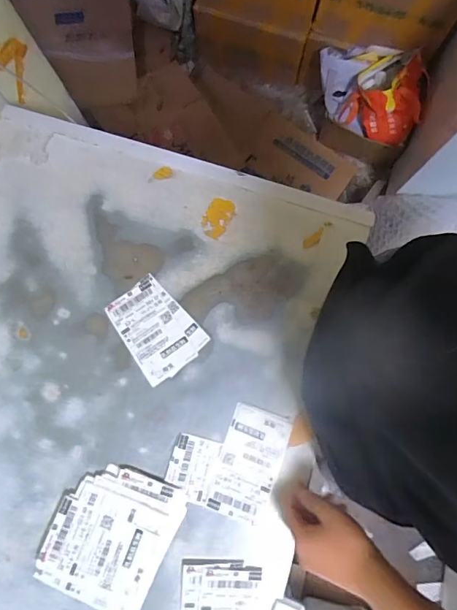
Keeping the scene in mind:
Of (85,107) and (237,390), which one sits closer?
(237,390)

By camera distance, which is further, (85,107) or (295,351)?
(85,107)

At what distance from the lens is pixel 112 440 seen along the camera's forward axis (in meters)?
0.588

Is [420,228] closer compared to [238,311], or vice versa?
[238,311]

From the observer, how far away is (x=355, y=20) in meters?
1.099

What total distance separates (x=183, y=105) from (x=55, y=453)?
1173 millimetres

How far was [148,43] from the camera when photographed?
1.301 meters

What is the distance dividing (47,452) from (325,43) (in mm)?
1283

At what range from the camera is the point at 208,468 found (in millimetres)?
586

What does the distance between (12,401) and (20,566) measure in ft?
0.626

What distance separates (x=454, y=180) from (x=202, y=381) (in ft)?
2.850

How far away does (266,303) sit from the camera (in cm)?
61.0

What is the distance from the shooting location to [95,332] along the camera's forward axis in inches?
23.85

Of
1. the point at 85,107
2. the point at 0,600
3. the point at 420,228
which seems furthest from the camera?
the point at 85,107

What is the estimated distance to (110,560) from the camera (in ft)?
1.834

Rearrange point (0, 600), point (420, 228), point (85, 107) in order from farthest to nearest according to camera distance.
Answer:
point (85, 107) → point (420, 228) → point (0, 600)

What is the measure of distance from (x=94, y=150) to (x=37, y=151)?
87 mm

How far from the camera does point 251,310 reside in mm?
609

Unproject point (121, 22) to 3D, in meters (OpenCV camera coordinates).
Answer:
(-0.372, -0.980, 1.352)

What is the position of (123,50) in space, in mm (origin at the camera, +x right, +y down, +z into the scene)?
(-362, -878, 1359)

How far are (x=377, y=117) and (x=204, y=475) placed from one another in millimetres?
1057

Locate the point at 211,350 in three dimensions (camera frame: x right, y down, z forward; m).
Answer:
(-0.023, 0.059, 0.604)

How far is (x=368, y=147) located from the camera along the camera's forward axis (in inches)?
54.02
